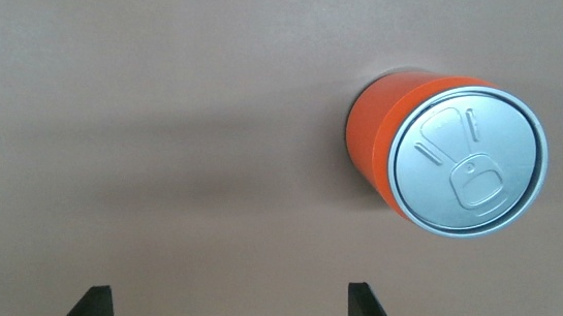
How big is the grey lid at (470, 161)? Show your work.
Real size ~ 16.7 cm
Opposite edges: (388, 161), (546, 161)
Size in the image = 546 - 388 = 158 px
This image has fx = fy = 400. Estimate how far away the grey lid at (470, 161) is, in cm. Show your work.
Depth = focal length * real size / size in the image = 400 * 16.7 / 158 = 42.3 cm
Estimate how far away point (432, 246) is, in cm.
63.3
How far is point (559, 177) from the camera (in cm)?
60.2
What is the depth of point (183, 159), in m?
0.63
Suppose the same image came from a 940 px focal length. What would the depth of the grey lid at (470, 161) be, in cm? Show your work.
Depth = focal length * real size / size in the image = 940 * 16.7 / 158 = 99.4 cm
